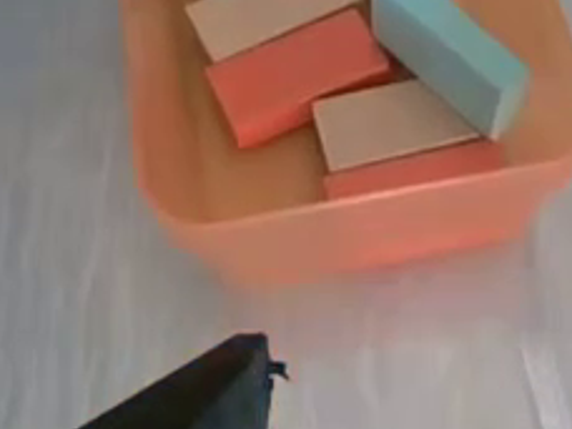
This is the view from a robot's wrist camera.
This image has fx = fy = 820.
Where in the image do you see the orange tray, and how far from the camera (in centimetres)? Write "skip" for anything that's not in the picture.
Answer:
(349, 13), 29.9 cm
